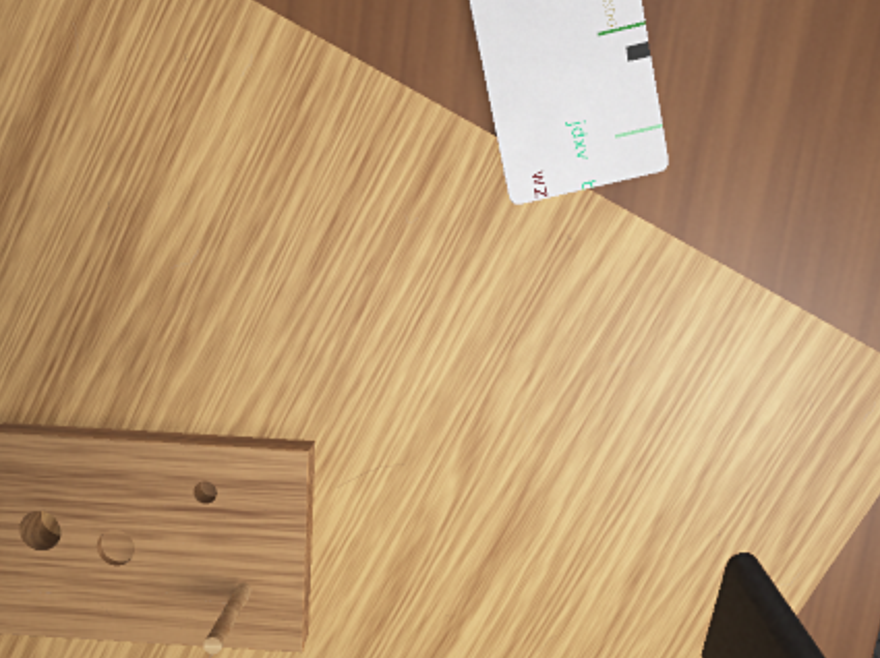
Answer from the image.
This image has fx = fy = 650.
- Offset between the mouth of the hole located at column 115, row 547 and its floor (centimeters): 0.3
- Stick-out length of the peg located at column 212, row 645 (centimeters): 3.4
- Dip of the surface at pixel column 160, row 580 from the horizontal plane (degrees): 0
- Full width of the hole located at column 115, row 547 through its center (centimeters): 1.3
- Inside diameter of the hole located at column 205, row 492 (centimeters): 0.8
